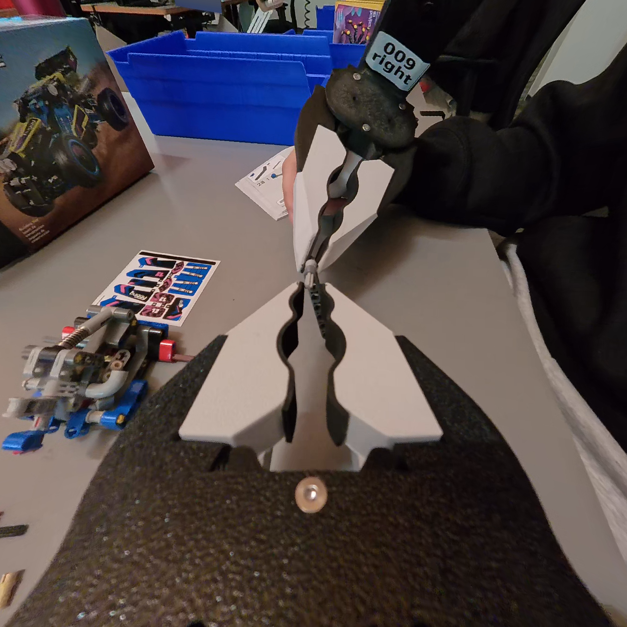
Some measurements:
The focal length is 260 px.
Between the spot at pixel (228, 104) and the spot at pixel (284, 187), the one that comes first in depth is the spot at pixel (284, 187).
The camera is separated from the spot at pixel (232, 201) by 0.325m.
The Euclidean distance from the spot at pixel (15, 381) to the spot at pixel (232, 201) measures 0.257m.
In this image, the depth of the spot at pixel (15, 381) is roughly 0.181m.
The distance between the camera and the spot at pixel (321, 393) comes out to 0.178m.
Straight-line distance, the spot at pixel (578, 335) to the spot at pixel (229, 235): 0.335m.
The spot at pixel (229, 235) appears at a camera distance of 0.283m.
